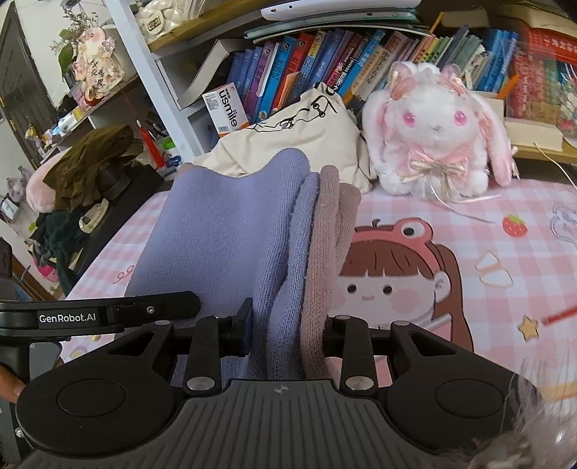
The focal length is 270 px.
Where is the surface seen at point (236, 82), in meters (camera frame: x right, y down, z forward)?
(-0.098, -0.297, 0.463)

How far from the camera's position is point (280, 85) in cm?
43.9

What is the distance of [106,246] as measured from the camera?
51.4 cm

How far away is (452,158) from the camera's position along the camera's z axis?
0.892 feet

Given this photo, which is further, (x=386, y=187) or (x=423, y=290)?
(x=386, y=187)

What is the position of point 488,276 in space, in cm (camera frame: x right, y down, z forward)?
(20.4, 4.1, 21.7)

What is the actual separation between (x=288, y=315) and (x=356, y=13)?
38.3cm

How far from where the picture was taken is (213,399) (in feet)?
0.162

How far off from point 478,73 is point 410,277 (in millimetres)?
351

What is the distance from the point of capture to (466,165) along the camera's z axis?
27.1cm

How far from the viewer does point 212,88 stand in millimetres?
465

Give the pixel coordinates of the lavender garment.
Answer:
[230,234]

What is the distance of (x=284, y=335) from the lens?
4.15 inches

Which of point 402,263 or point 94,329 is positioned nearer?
point 94,329

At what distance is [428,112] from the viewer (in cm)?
25.0

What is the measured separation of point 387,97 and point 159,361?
1.119 feet

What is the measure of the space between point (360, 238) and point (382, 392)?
0.881ft

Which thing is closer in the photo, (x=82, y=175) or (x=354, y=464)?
(x=354, y=464)
